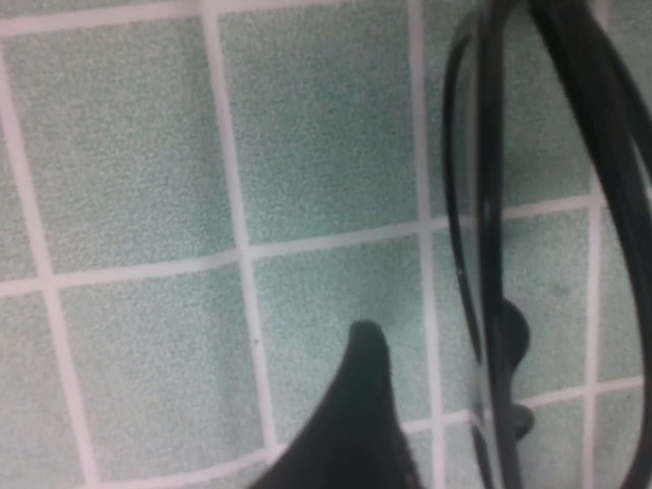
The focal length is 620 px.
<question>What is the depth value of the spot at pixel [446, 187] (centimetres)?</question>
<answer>13.6 cm</answer>
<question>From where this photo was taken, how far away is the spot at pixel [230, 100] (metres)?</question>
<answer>0.124 m</answer>
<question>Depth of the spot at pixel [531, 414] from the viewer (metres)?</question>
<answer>0.155 m</answer>
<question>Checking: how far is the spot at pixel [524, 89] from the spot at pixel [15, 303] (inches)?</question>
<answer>4.5 in</answer>
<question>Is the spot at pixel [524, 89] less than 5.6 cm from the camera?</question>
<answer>No</answer>
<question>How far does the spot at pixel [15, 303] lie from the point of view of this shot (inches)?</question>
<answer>5.0 in</answer>
